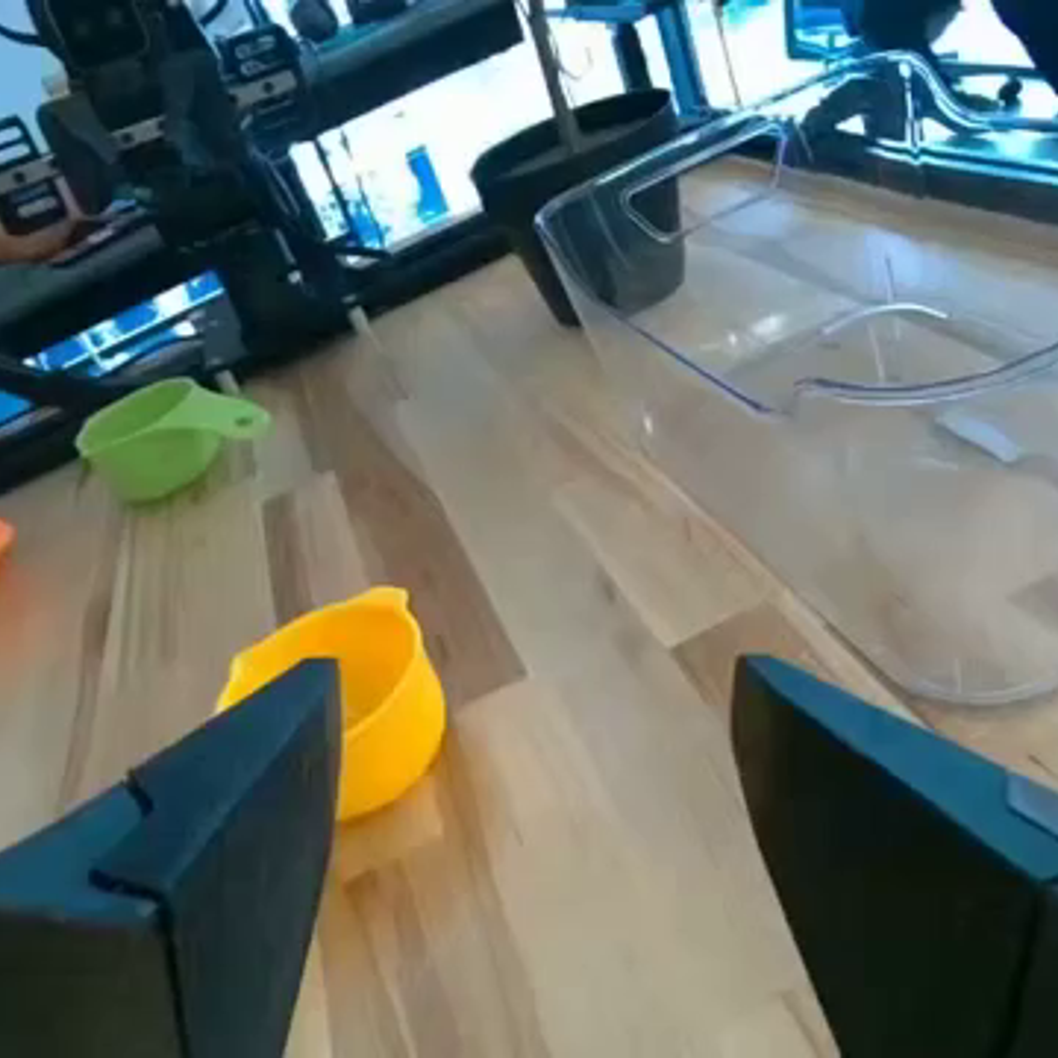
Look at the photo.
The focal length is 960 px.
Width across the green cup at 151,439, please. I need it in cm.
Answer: Best guess: 9.1cm.
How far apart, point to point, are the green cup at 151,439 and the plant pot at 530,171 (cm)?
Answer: The distance is about 25.9cm.
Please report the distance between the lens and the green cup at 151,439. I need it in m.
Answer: I'd say 0.550m.
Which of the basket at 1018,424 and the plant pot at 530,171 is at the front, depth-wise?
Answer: That would be the basket.
